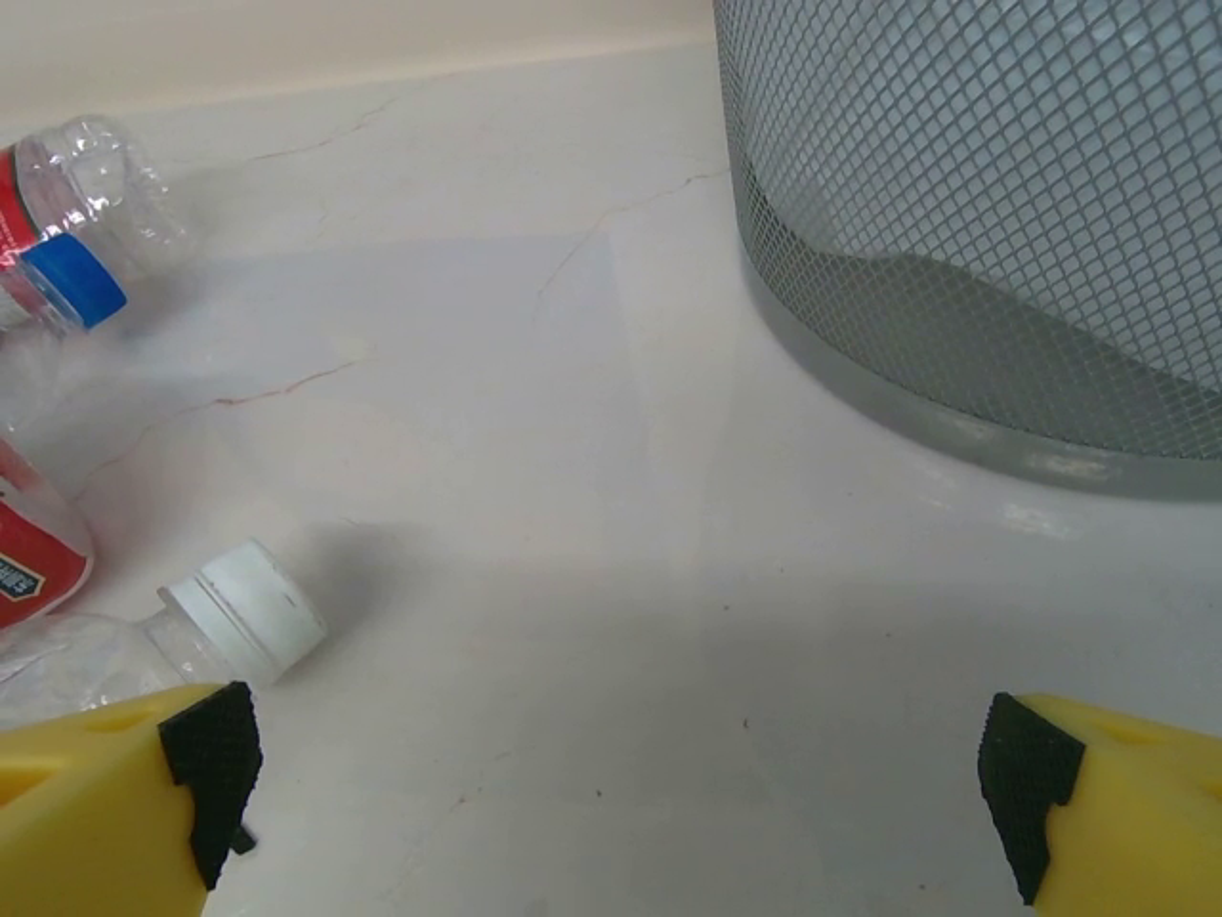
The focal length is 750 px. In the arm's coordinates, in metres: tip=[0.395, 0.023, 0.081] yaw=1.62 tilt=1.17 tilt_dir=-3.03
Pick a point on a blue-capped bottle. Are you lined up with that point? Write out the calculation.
Blue-capped bottle: at (77, 277)
Where the gripper would land if lowered vertically: (666, 852)
Error right in the image ≈ -0.186 m
Error up in the image ≈ 0.168 m
Image right, in the arm's axes = (cos(yaw), sin(yaw)) = (cos(1.62), sin(1.62)) = (-0.049, 0.999)
Image up, in the arm's axes = (-sin(yaw), cos(yaw)) = (-0.999, -0.049)
Move = error right · image right + error up · image up = -0.186 · (-0.049, 0.999) + 0.168 · (-0.999, -0.049) = (-0.159, -0.194) m
Target = tip + move = (0.395, 0.023) + (-0.159, -0.194) = (0.236, -0.171) m
Length of the move = √((-0.159)² + (-0.194)²) = 0.251 m
Lined up (within 0.02 m)? 0.251 ≥ 0.02, so no
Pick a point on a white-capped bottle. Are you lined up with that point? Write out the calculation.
White-capped bottle: at (239, 614)
Where the gripper would land if lowered vertically: (666, 852)
Error right in the image ≈ -0.086 m
Error up in the image ≈ 0.041 m
Image right, in the arm's axes = (cos(yaw), sin(yaw)) = (cos(1.62), sin(1.62)) = (-0.049, 0.999)
Image up, in the arm's axes = (-sin(yaw), cos(yaw)) = (-0.999, -0.049)
Move = error right · image right + error up · image up = -0.086 · (-0.049, 0.999) + 0.041 · (-0.999, -0.049) = (-0.037, -0.088) m
Target = tip + move = (0.395, 0.023) + (-0.037, -0.088) = (0.358, -0.065) m
Length of the move = √((-0.037)² + (-0.088)²) = 0.095 m
Lined up (within 0.02 m)? 0.095 ≥ 0.02, so no
